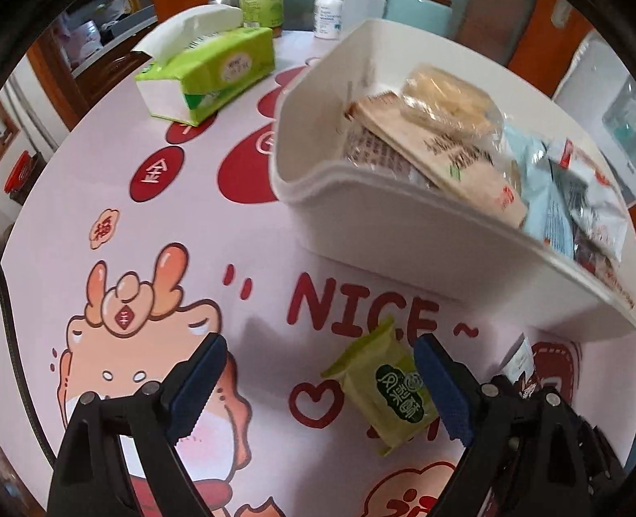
The surface at (251, 384) is how far from the camera?
Answer: ~12.4 centimetres
Distance from camera to the surface at (450, 228): does it exceed 5 centimetres? Write 1 for yes and 0 for no.
Answer: 1
From the viewpoint of this shot, is the surface at (279, 316) under 30 centimetres away? Write 1 for yes and 0 for no.
Answer: 1
Is it the surface at (287, 283) or the surface at (365, 363) that's farther from the camera?
Answer: the surface at (287, 283)
What distance is the surface at (302, 157) from the camera at?
Answer: ~11.5 centimetres
Tell me the distance from the viewpoint to the surface at (108, 246).
Answer: ~15.2 centimetres
Roughly how far is the surface at (251, 384) from the surface at (302, 157) in the actual scene?
Answer: ~12.2 centimetres
